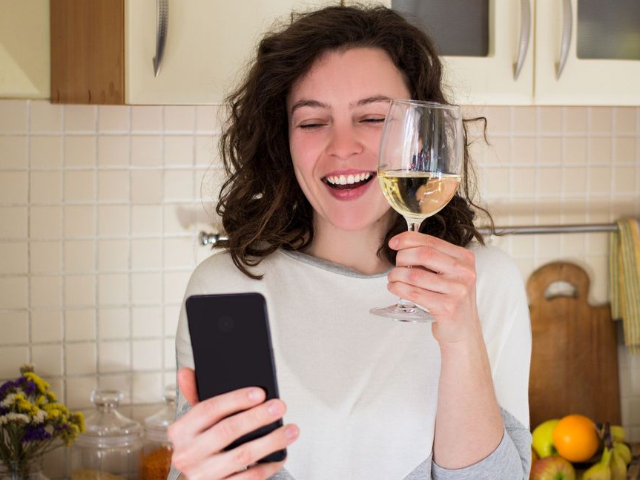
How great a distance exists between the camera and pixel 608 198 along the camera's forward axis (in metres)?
2.02

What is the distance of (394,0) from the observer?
4.91 ft

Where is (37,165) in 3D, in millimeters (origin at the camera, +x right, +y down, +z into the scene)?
(-527, -138, 1707)

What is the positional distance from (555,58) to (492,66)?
119mm

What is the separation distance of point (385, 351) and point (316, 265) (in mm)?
155

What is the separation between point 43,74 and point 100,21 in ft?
0.94

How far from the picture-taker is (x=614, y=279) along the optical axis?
2.00 meters

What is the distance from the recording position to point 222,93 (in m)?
1.43

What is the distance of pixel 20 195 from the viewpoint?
5.59 feet

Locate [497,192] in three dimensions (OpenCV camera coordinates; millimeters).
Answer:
(388, -104, 1951)

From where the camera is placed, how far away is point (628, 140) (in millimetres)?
2025

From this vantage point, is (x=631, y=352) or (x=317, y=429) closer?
(x=317, y=429)

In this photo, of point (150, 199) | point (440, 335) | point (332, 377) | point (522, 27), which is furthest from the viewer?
point (150, 199)

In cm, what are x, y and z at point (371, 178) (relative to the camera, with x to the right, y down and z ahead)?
(6, -8, 112)

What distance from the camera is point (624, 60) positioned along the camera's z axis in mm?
1594

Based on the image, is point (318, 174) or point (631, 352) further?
point (631, 352)

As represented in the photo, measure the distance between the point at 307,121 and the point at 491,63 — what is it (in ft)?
1.57

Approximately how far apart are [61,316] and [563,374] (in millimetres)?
1071

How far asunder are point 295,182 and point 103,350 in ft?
2.14

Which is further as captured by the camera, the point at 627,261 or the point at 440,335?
the point at 627,261

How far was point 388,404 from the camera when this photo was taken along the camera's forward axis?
119 cm

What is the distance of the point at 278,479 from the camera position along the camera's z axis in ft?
3.86

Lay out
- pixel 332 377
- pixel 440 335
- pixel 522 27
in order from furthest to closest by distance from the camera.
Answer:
pixel 522 27, pixel 332 377, pixel 440 335
